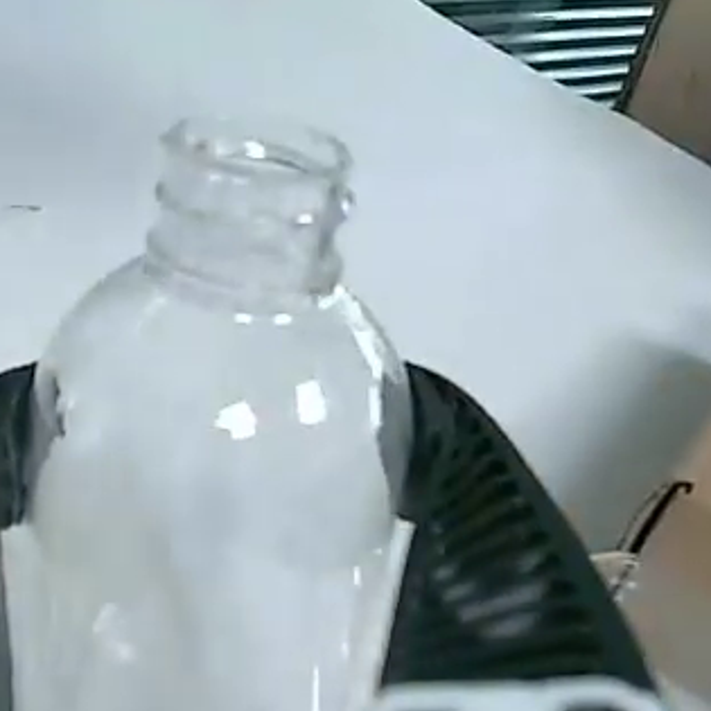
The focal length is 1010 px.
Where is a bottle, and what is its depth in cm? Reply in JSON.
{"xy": [222, 396], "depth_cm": 11.7}
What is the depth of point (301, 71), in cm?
51.3
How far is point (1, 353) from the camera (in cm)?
30.8
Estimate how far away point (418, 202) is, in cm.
42.8
